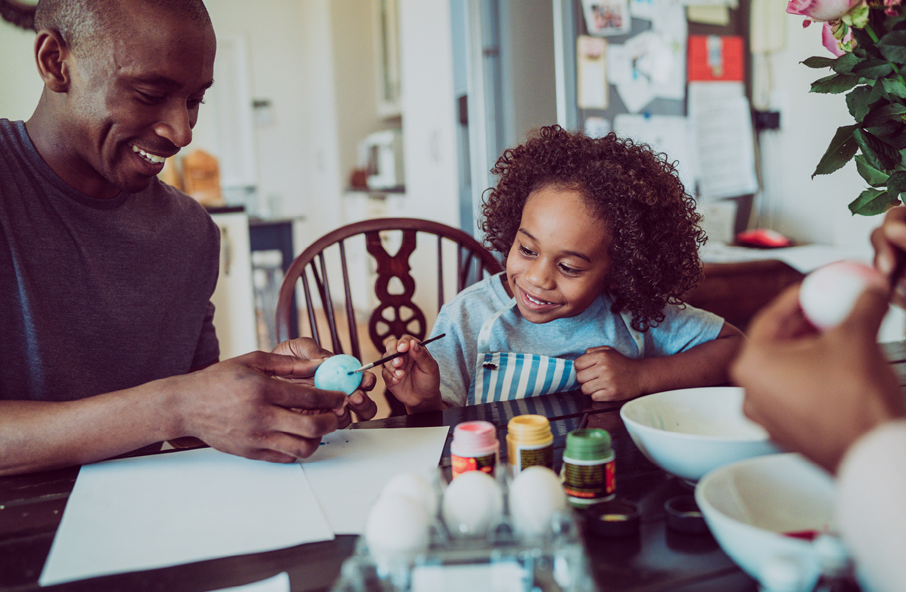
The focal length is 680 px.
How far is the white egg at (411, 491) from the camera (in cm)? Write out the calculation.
Edge pixels: (384, 486), (438, 506)
Real size ≈ 4.8 cm
Size in the image = √((438 − 384)² + (506 − 486)²) = 58 px
Distance = focal length × real size / size in the image = 680 × 4.8 / 58 = 56.3 cm
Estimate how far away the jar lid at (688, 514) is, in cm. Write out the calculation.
Edge pixels: (667, 525), (706, 525)
Real size ≈ 3.5 cm
Size in the image = 706 − 667 = 39 px
Distance = focal length × real size / size in the image = 680 × 3.5 / 39 = 61.0 cm
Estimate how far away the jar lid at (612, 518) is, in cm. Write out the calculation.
Edge pixels: (586, 517), (639, 517)
Real size ≈ 4.8 cm
Size in the image = 639 − 586 = 53 px
Distance = focal length × real size / size in the image = 680 × 4.8 / 53 = 61.6 cm
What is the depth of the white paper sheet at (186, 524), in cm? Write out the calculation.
Edge pixels: (41, 576), (333, 529)
Real size ≈ 30.3 cm
Size in the image = √((333 − 41)² + (576 − 529)²) = 296 px
Distance = focal length × real size / size in the image = 680 × 30.3 / 296 = 69.6 cm
